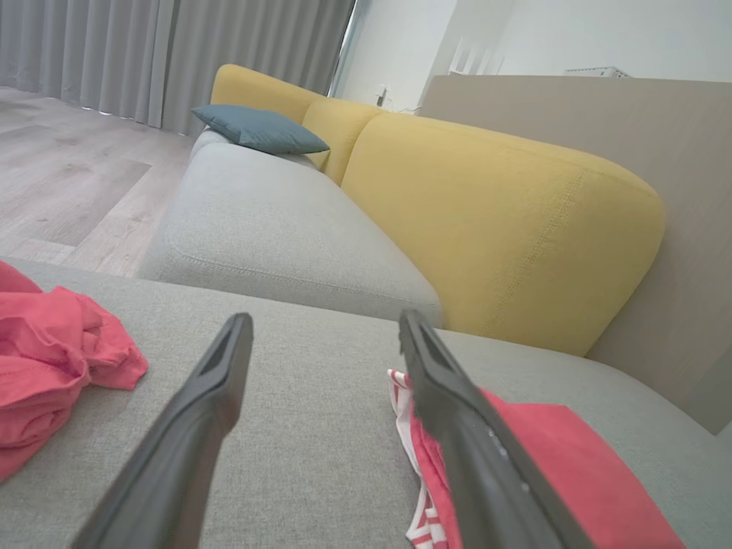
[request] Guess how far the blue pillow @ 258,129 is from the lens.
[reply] Its depth is about 1.55 meters.
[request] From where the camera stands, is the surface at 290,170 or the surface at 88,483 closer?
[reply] Looks like the surface at 88,483.
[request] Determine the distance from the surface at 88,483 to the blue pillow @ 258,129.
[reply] I'd say 1.58 meters.
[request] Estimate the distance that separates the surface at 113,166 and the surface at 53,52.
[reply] 1.91 meters or so.
